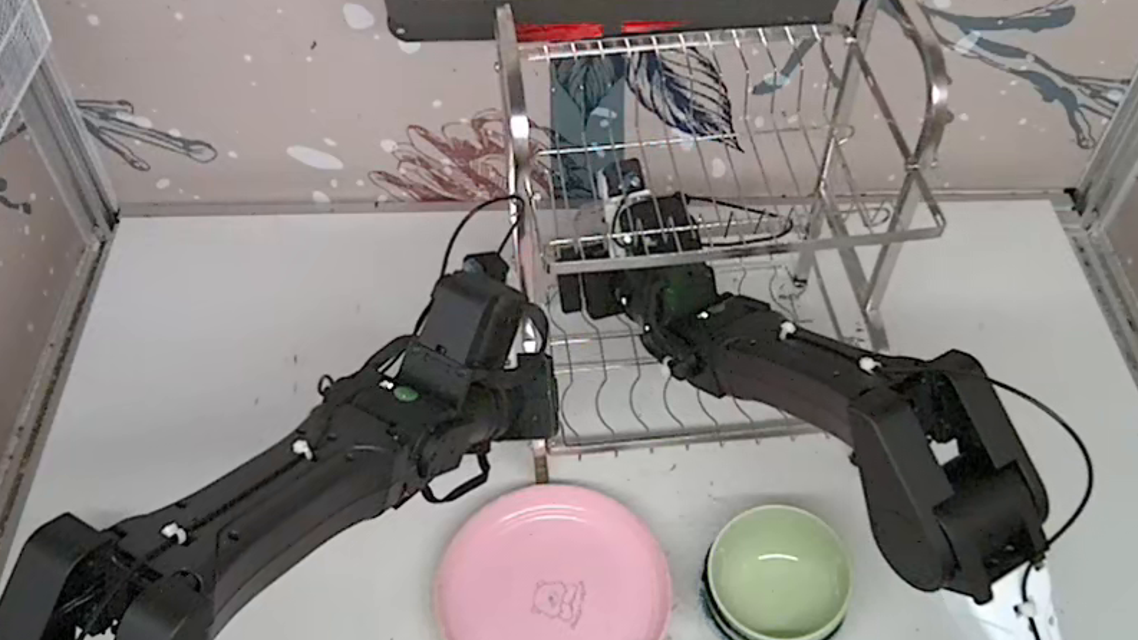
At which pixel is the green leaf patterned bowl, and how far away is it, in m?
(771, 617), 0.876 m
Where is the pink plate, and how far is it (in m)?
(547, 586), 0.908 m
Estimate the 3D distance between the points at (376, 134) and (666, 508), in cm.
54.5
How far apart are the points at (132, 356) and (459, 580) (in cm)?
45.0
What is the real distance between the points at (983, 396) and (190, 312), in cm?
83.9
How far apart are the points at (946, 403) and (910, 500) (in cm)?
8.4
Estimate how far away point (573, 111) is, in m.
1.19
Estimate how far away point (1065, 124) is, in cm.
120.6
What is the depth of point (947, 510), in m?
0.62
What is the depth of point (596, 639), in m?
0.87
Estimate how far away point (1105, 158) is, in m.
1.21
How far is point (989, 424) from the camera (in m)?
0.65
